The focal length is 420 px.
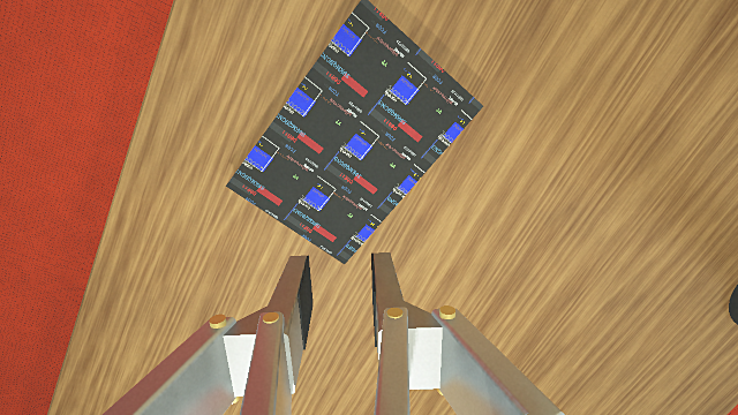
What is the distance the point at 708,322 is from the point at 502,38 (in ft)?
1.24

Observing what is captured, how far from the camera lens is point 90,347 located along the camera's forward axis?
393 mm

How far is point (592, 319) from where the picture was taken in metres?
0.43

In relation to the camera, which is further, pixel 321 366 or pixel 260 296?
pixel 321 366

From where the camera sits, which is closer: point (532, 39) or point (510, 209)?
point (532, 39)

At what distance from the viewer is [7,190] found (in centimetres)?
116.2

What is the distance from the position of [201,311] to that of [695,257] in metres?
0.48

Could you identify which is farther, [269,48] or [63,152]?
[63,152]

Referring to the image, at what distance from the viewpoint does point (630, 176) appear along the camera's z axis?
1.207 ft

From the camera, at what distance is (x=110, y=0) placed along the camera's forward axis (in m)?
1.01

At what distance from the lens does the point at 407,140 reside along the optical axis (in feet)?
1.05

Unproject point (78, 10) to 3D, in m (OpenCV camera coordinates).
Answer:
(-0.703, -0.477, 1.010)

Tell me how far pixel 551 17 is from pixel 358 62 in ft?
0.50

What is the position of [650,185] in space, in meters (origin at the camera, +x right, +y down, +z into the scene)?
(0.252, -0.020, 0.373)

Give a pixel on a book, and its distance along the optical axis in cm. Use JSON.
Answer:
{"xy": [354, 135], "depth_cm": 31.5}

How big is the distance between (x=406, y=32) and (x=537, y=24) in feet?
0.33

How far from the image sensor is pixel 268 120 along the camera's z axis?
32.6 centimetres

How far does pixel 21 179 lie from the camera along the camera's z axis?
115.3 centimetres
